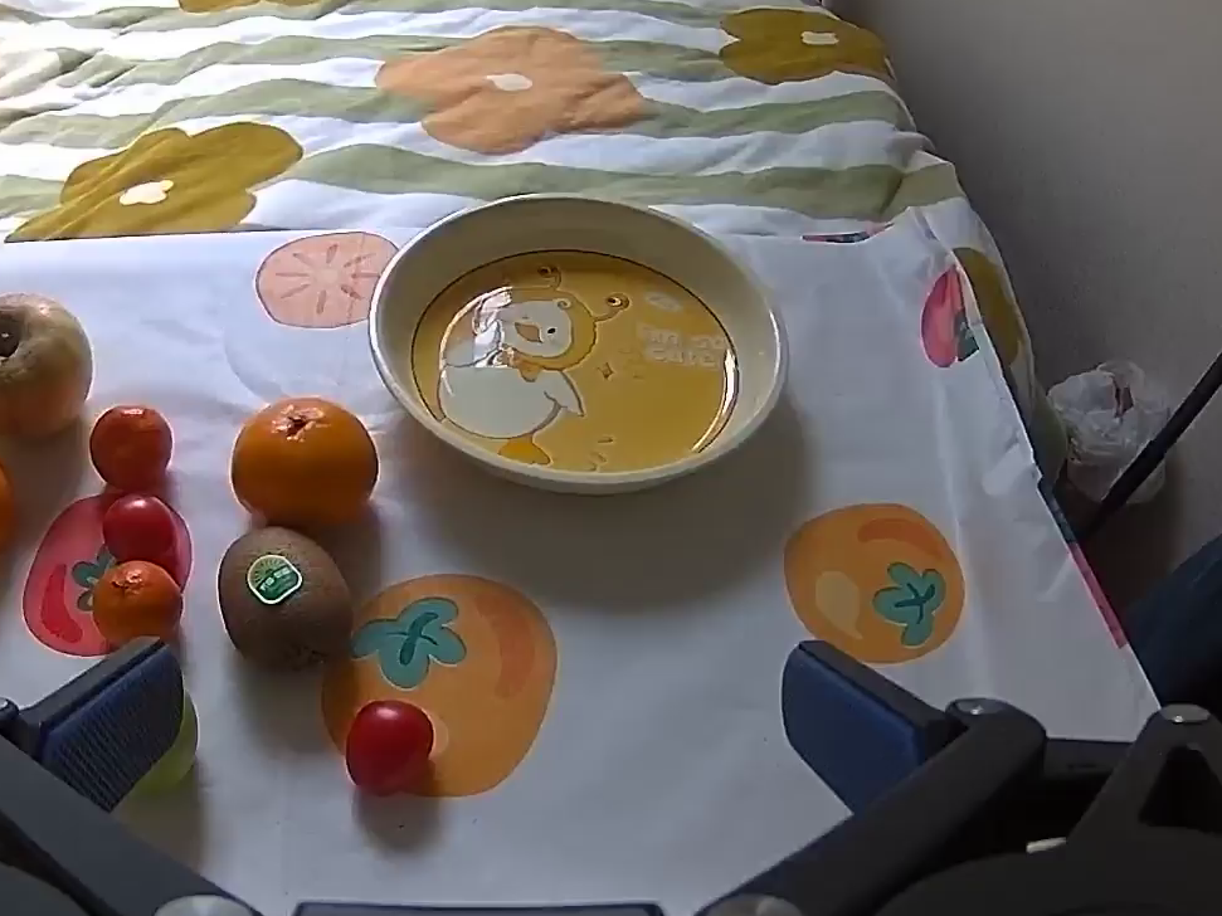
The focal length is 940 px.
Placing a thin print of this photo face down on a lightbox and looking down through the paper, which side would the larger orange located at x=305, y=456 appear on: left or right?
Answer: right
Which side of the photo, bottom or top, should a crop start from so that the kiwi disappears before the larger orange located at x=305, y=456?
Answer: bottom
